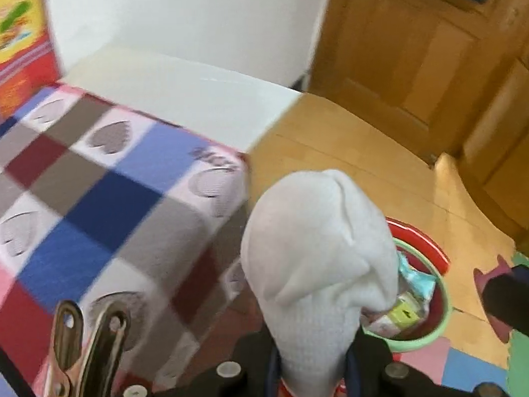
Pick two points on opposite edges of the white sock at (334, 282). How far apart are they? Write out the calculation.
Actual size: about 4.3 cm
Endpoints: (260, 310), (398, 259)
Size in pixels = sqrt((398 - 260)^2 + (310 - 259)^2) = 147 px
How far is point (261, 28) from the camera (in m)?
0.902
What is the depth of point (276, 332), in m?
0.087
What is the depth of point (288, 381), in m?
0.091
